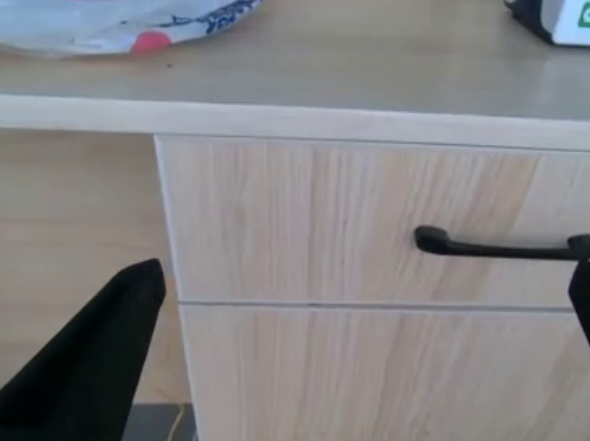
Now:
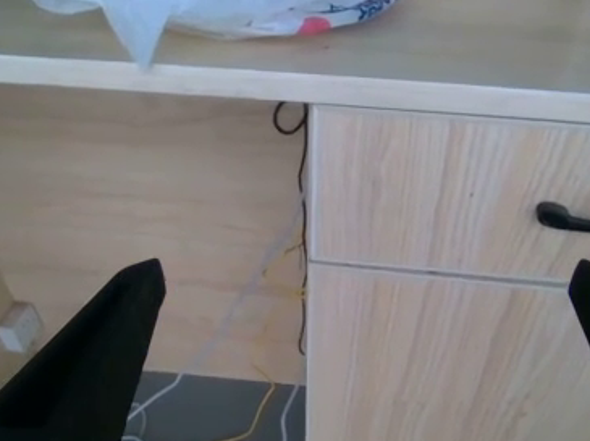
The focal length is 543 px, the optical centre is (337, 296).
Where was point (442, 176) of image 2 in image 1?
[310, 206]
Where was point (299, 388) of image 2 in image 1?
hidden
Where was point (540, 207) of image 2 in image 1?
[418, 232]
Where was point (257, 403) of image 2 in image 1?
[168, 427]
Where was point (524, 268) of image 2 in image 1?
[409, 294]
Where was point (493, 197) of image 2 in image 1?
[368, 224]
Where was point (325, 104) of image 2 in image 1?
[168, 133]
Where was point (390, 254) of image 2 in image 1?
[266, 289]
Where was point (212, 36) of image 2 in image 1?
[26, 56]
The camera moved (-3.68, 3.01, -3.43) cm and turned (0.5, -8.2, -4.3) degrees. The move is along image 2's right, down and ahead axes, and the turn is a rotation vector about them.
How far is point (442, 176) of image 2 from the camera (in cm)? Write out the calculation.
In image 1: (310, 206)
Lens distortion: small
Corrected for the turn = (310, 206) rotated by (-0.5, 8.2, 4.3) degrees = (394, 212)
Disparity in x = 394 - 442 = -48 px
Pixels from centre = 394 - 337 = 57 px
Depth = (focal length * move right - pixels from centre * move ahead) / disparity = (543 * (-3.68) - 57 * (-3.43)) / (-48) = (-1998.24 - (-195.51)) / (-48) = -1802.73 / (-48) = 37.6 cm
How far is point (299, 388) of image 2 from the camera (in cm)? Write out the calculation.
In image 1: hidden, so can't triangulate
Depth by eye ≈ 130.8 cm
